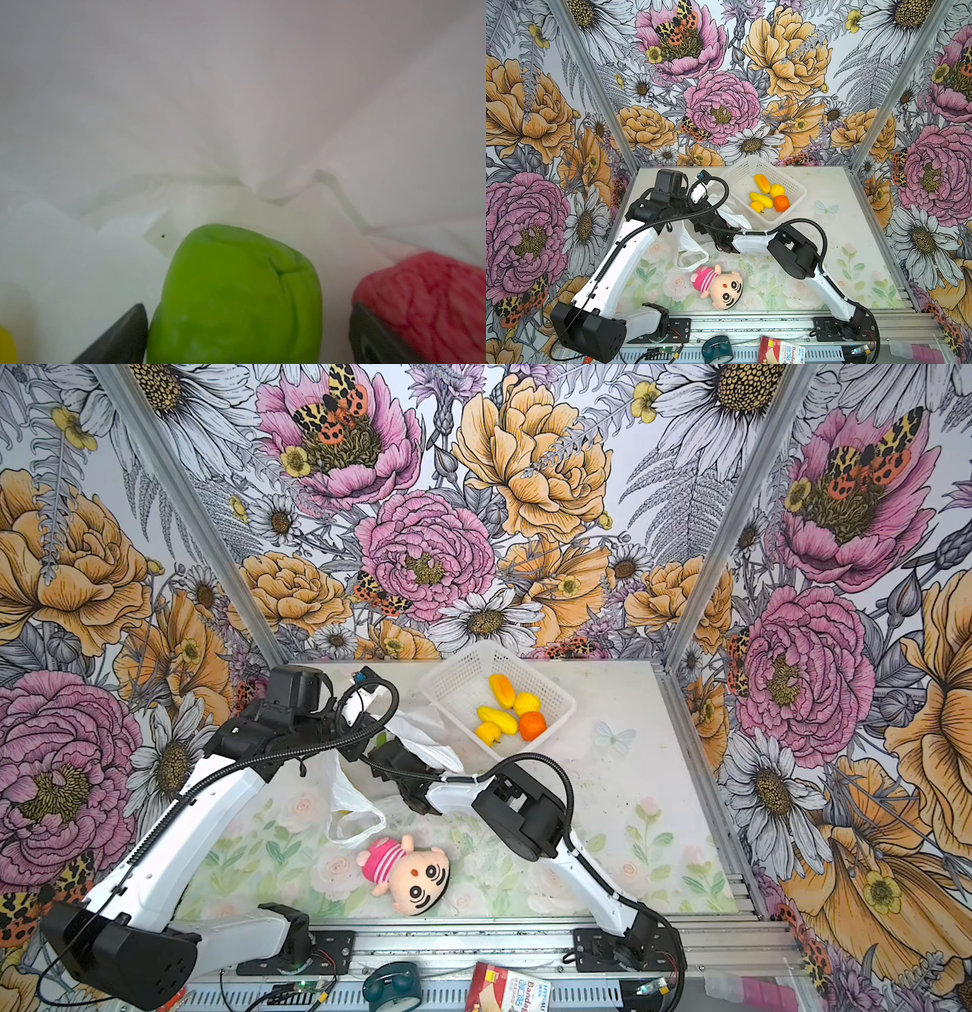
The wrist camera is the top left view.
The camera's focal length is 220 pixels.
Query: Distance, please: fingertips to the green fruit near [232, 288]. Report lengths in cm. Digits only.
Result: 2.0
